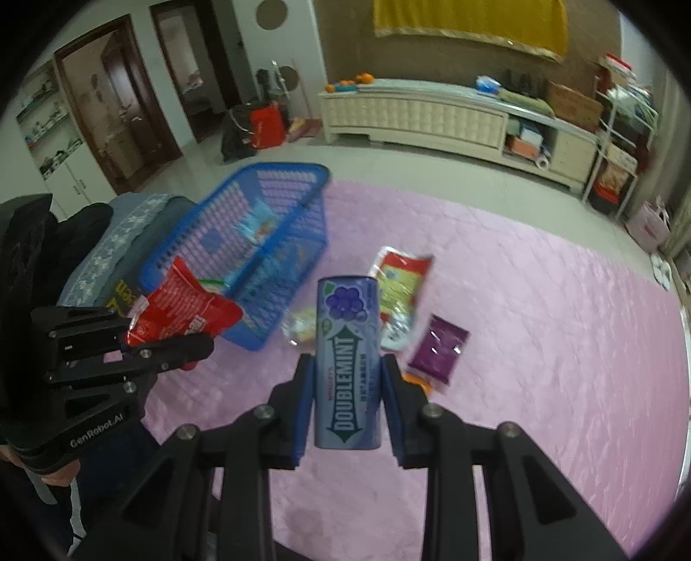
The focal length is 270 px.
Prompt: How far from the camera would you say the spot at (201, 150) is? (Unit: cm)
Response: 205.3 cm

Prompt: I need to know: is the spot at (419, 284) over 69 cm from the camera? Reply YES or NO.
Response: NO

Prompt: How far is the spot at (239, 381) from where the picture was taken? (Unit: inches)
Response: 11.7 in

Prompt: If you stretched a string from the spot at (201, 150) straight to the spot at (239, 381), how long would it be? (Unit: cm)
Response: 267.1 cm

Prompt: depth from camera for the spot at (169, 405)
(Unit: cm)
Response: 28.3 cm

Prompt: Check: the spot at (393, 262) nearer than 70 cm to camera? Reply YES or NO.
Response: YES

